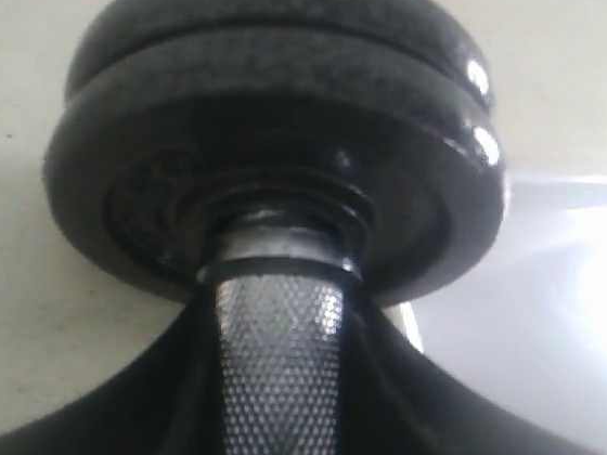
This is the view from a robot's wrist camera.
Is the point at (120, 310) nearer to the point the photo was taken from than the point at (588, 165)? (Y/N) Y
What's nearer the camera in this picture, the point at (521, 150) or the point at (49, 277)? point at (49, 277)
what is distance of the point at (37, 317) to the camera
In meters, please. 0.132
